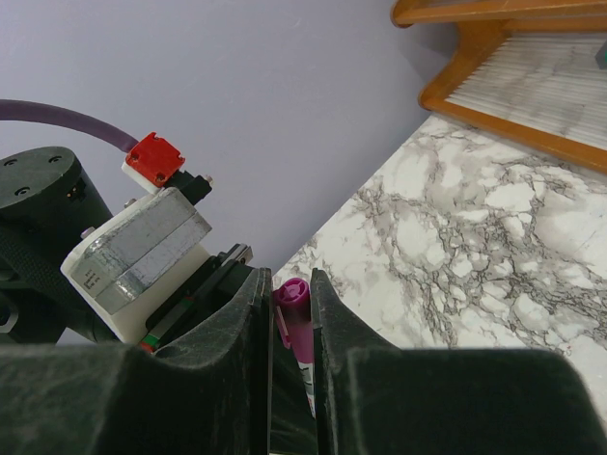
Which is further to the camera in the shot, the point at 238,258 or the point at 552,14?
the point at 552,14

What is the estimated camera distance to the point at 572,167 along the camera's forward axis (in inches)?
15.06

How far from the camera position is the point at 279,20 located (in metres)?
0.573

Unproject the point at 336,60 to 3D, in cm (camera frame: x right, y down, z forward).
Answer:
(5.4, -27.3, 61.6)

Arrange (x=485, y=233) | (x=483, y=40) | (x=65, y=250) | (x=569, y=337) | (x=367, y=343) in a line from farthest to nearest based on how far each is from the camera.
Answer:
1. (x=483, y=40)
2. (x=485, y=233)
3. (x=569, y=337)
4. (x=65, y=250)
5. (x=367, y=343)

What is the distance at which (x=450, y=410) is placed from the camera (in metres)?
0.030

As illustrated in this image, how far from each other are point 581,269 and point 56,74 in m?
0.669

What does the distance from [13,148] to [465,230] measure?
2.064 ft

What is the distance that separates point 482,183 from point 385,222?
144 mm

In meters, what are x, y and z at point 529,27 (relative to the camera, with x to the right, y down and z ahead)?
(0.340, -0.301, 0.561)

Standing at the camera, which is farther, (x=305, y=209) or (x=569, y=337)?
(x=305, y=209)

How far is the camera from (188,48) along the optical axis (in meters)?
0.559

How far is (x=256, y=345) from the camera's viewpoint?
0.292 ft

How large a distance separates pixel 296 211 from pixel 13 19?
485 mm

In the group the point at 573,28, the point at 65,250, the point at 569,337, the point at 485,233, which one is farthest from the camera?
the point at 573,28

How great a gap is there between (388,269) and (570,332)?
221 millimetres

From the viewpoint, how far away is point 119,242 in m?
0.123

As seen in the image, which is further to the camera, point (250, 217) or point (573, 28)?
point (250, 217)

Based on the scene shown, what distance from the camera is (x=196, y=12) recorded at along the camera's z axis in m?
0.543

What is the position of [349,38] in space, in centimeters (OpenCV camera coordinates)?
(7.5, -30.6, 60.8)

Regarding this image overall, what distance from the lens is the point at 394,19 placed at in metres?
0.562

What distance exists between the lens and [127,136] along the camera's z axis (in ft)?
0.506

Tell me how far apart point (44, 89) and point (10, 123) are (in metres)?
0.070
